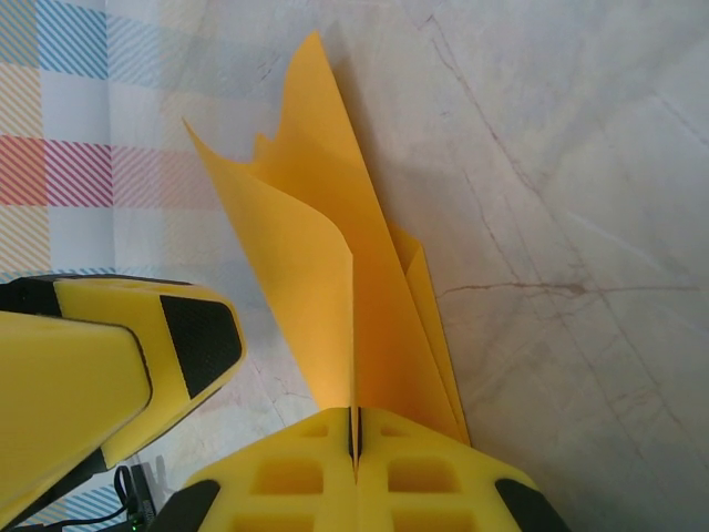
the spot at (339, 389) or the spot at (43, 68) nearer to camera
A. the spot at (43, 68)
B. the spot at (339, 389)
B.
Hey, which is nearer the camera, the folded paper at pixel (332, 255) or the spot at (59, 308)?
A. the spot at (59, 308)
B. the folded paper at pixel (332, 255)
B.
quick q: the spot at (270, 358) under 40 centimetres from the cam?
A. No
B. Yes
B.
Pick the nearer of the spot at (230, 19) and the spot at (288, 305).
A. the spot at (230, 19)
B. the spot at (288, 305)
B.
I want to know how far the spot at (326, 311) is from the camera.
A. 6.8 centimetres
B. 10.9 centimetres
B.
